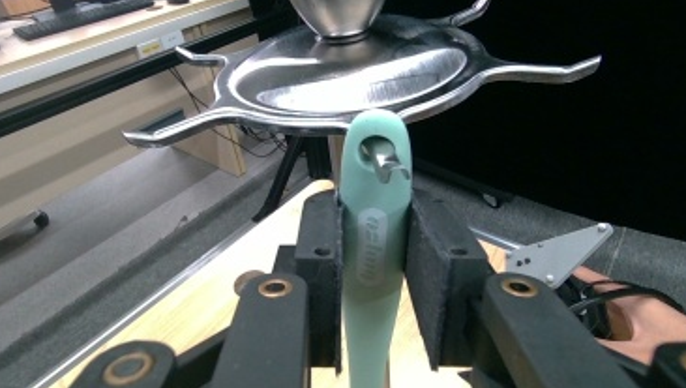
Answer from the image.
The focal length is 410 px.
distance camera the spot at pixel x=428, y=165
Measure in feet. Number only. 5.7
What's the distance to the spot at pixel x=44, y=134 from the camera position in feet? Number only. 3.9
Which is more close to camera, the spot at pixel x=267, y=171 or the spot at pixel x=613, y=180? spot at pixel x=613, y=180
